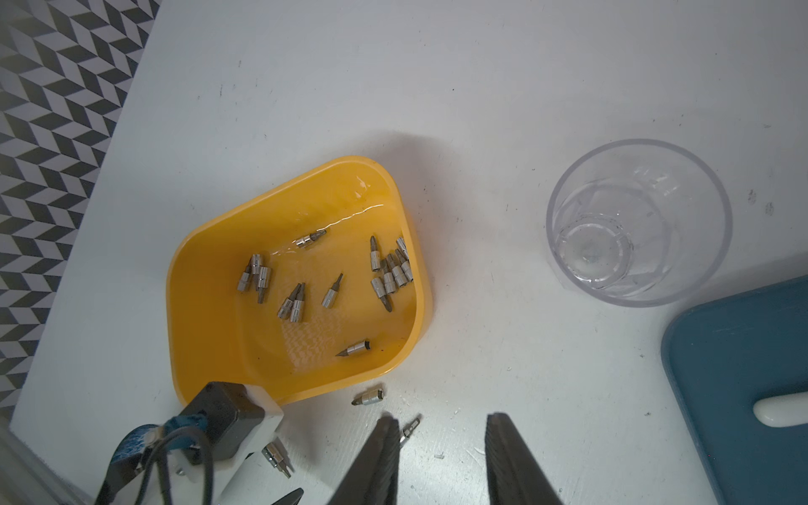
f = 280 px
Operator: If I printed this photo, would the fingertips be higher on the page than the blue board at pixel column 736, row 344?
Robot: No.
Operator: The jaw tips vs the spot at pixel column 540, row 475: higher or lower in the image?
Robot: The jaw tips are higher in the image.
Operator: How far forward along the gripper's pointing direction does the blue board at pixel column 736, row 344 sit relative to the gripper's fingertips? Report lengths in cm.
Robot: 9.1cm from the fingertips.
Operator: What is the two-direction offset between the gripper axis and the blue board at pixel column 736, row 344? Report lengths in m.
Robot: It's 0.218m right and 0.049m down.
